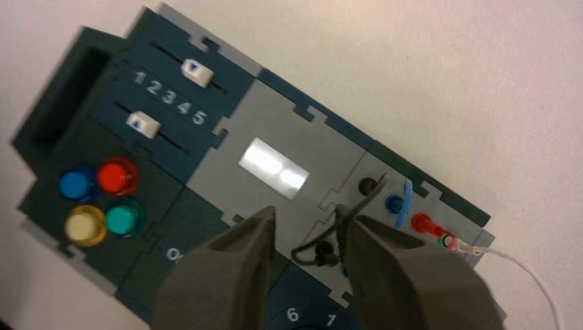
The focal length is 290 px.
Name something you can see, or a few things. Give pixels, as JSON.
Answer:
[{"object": "black wire", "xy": [348, 216]}]

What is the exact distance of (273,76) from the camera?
221 mm

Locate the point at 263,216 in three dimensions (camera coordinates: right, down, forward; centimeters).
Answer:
(-1.1, 2.2, 12.2)

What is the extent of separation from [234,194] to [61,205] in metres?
0.143

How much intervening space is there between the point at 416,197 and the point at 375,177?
33 millimetres

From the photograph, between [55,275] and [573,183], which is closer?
[573,183]

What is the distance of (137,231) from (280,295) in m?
0.122

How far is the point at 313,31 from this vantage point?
0.304 metres

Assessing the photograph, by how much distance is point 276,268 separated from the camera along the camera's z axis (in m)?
0.218

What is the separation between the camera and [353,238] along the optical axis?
0.115 meters

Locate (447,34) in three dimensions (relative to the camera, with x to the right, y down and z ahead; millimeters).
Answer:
(158, -129, 291)

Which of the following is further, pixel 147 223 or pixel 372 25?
pixel 372 25

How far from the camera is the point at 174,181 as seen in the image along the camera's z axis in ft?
0.743

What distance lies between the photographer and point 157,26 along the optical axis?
229mm

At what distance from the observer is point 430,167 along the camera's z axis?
29.1 centimetres

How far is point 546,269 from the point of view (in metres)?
0.279

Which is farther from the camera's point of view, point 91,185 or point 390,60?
point 390,60

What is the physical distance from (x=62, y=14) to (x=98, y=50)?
16.1 cm
